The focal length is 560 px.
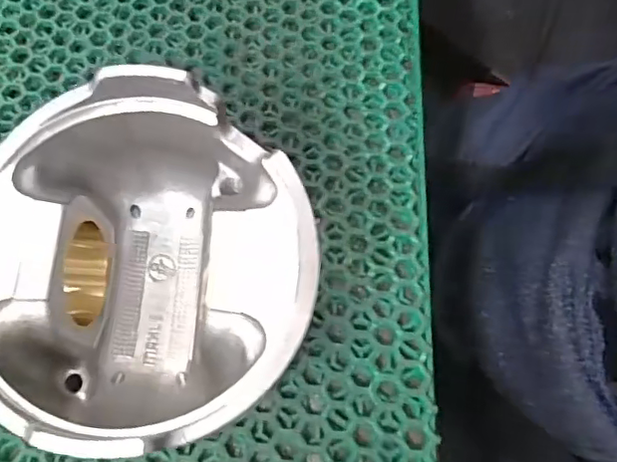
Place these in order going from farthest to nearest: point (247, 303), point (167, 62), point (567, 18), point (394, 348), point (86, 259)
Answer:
point (567, 18), point (167, 62), point (394, 348), point (86, 259), point (247, 303)

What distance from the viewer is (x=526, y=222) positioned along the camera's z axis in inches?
14.23

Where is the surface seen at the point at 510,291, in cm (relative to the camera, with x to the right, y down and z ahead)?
(12.5, 3.8, 36.7)

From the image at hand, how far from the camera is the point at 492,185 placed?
1.336ft

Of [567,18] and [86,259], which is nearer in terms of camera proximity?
[86,259]

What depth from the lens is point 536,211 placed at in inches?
13.93

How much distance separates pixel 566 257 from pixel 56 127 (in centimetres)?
26.7

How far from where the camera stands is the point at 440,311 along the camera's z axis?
0.447 metres

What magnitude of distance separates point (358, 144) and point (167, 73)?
13.3cm

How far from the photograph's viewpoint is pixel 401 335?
25.1cm

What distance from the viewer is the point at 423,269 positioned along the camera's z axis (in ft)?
0.861

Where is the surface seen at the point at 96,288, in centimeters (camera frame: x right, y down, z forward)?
(-7.8, 2.1, 19.5)

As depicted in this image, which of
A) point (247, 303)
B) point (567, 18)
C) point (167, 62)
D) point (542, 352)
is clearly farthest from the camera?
point (567, 18)

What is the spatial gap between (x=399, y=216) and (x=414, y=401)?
0.084 meters

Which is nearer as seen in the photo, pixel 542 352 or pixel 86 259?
pixel 86 259

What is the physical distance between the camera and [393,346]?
9.82 inches

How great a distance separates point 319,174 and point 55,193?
0.134 metres

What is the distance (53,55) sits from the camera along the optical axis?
0.285 meters

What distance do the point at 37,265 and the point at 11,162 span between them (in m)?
0.035

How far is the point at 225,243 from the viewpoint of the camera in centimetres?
17.2

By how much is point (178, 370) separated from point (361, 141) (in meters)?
0.146

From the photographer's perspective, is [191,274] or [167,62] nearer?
[191,274]

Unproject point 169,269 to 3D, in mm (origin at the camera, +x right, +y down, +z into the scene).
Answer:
(-57, 16, 221)
